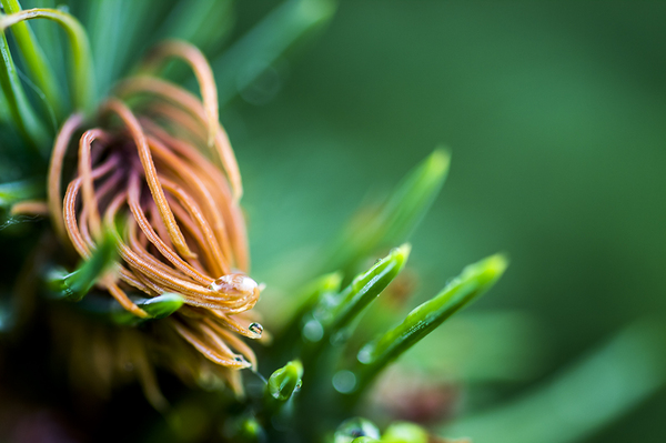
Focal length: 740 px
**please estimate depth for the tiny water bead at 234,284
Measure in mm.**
52 millimeters

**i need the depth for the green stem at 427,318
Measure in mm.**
53 millimeters

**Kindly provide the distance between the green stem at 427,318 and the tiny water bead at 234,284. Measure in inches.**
0.5 inches

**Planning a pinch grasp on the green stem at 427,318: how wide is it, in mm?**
2 millimeters

